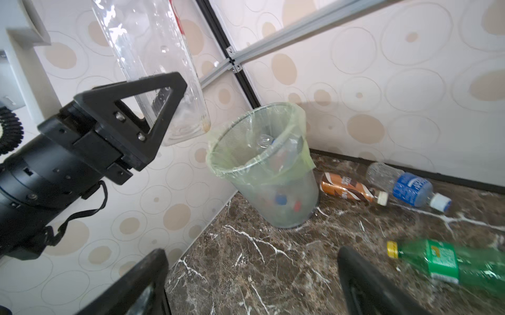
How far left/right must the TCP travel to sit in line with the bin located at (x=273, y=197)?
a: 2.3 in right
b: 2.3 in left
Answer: a: 2.3 in right
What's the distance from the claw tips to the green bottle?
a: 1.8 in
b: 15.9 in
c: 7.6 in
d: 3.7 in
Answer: b: 15.9 in
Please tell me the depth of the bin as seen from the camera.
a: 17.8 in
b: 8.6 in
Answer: a: 17.8 in
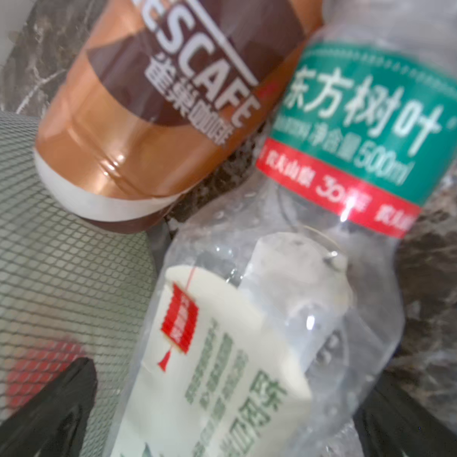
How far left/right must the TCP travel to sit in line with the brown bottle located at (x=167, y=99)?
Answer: 0.5 in left
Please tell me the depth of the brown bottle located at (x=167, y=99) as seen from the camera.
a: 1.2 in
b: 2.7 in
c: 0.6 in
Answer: b: 2.7 in
